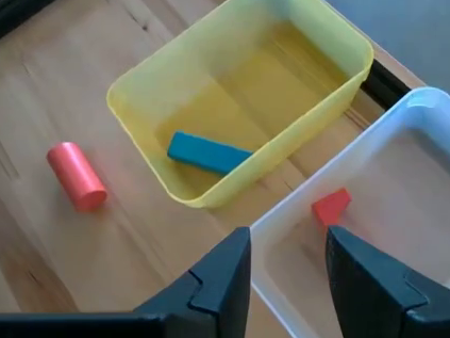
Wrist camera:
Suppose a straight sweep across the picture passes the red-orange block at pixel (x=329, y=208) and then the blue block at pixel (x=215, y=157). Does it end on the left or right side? Left
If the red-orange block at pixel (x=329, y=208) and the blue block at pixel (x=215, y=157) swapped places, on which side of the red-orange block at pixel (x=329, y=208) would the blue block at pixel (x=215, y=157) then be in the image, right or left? Right
